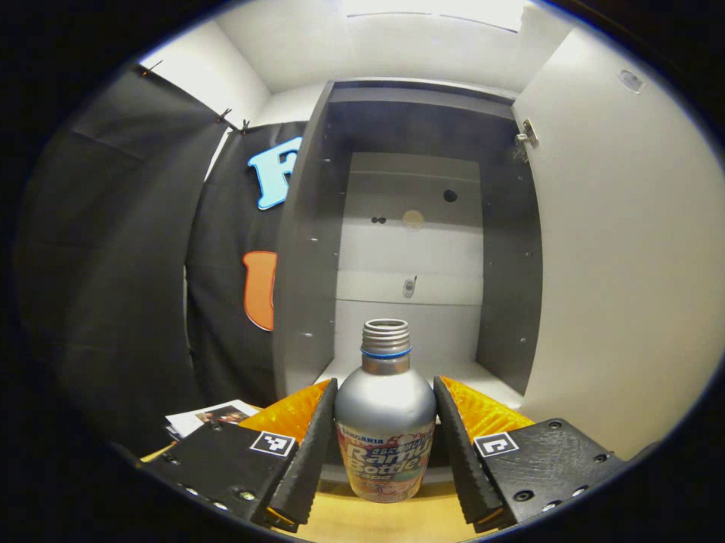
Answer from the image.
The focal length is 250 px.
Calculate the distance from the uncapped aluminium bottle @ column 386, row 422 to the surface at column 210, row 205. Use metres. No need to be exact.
1.07 meters
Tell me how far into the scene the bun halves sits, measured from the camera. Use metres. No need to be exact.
I don't see any bun halves in this image.
